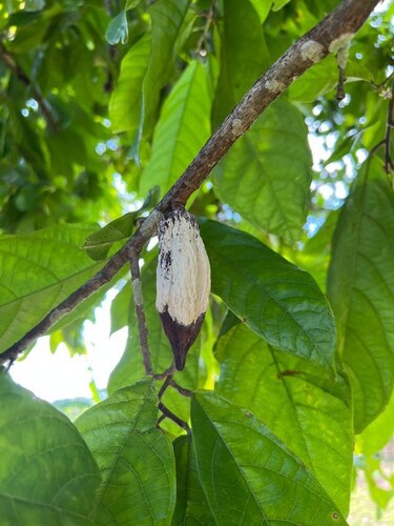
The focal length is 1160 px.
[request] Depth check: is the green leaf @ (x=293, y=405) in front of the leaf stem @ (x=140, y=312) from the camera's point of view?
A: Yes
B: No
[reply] B
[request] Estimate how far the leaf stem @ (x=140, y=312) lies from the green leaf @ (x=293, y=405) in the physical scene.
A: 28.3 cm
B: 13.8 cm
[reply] A
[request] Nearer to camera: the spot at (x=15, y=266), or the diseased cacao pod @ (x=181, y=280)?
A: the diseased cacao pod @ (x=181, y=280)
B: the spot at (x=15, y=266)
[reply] A
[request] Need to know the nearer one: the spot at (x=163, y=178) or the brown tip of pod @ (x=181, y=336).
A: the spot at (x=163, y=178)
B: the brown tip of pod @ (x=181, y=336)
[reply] B
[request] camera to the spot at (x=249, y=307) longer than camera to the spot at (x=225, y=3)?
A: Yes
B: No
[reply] B
